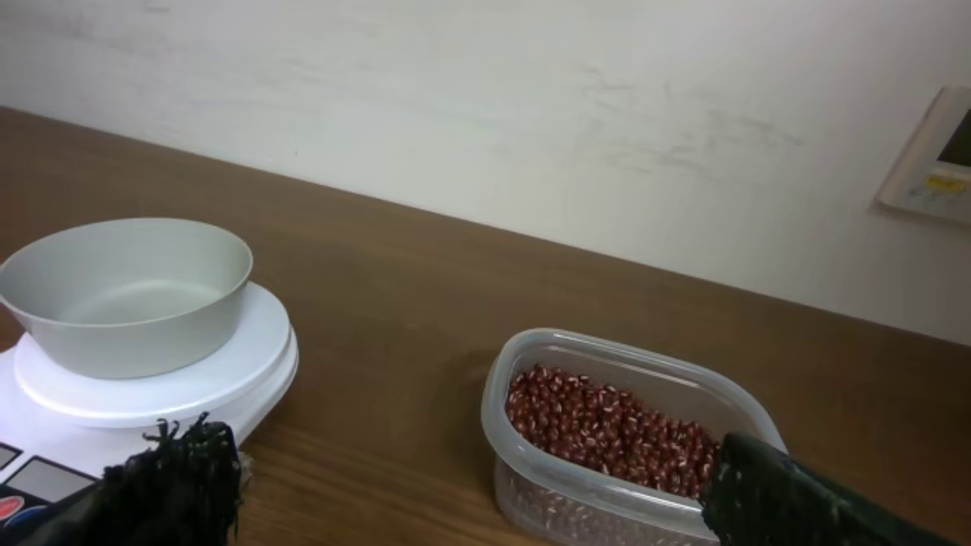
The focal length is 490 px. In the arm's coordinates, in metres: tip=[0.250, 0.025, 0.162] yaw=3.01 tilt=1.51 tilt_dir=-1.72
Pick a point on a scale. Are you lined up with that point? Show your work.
Scale: at (76, 417)
Where the gripper would land if lowered vertically: below the picture
Gap right in the picture ≈ -0.184 m
Gap up in the picture ≈ 0.114 m
Picture right, in the arm's axes = (cos(yaw), sin(yaw)) = (cos(3.01), sin(3.01)) = (-0.991, 0.131)
Picture up, in the arm's axes = (-sin(yaw), cos(yaw)) = (-0.131, -0.991)
Move = gap right × picture right + gap up × picture up = -0.184 × (-0.991, 0.131) + 0.114 × (-0.131, -0.991) = (0.167, -0.137) m
Target = tip + move = (0.250, 0.025) + (0.167, -0.137) = (0.417, -0.112) m
Length of the move = √(0.167² + (-0.137)²) = 0.216 m
Lined up (within 0.02 m)? 0.216 ≥ 0.02, so no
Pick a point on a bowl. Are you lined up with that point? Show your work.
Bowl: at (123, 288)
Where the gripper would land if lowered vertically: below the picture
Gap right in the picture ≈ -0.217 m
Gap up in the picture ≈ 0.208 m
Picture right, in the arm's axes = (cos(yaw), sin(yaw)) = (cos(3.01), sin(3.01)) = (-0.991, 0.131)
Picture up, in the arm's axes = (-sin(yaw), cos(yaw)) = (-0.131, -0.991)
Move = gap right × picture right + gap up × picture up = -0.217 × (-0.991, 0.131) + 0.208 × (-0.131, -0.991) = (0.188, -0.235) m
Target = tip + move = (0.250, 0.025) + (0.188, -0.235) = (0.438, -0.210) m
Length of the move = √(0.188² + (-0.235)²) = 0.301 m
Lined up (within 0.02 m)? 0.301 ≥ 0.02, so no
